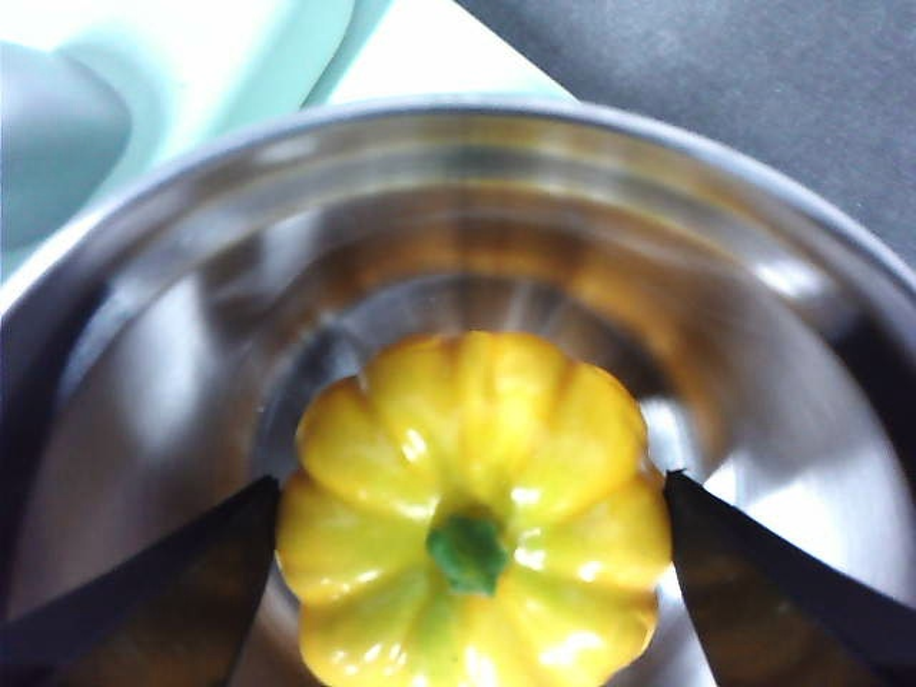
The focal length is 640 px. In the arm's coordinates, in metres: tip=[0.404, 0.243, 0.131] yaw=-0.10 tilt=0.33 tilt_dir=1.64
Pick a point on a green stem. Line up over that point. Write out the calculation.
Green stem: pixel (465, 550)
Spot straight below the gripper: (474, 496)
Offset right in the picture ≈ -0.001 m
Offset up in the picture ≈ 0.000 m
Picture right, in the arm's axes = (cos(yaw), sin(yaw)) = (cos(-0.10), sin(-0.10)) = (0.995, -0.100)
Picture up, in the arm's axes = (-sin(yaw), cos(yaw)) = (0.100, 0.995)
Move = offset right * picture right + offset up * picture up = -0.001 * (0.995, -0.100) + 0.000 * (0.100, 0.995) = (-0.001, 0.000) m
New position = tip + move = (0.404, 0.243) + (-0.001, 0.000) = (0.403, 0.243) m
Distance to move = sqrt((-0.001)^2 + 0.000^2) = 0.001 m
Lined up before the move (within 0.02 m)? 0.001 < 0.02, so yes
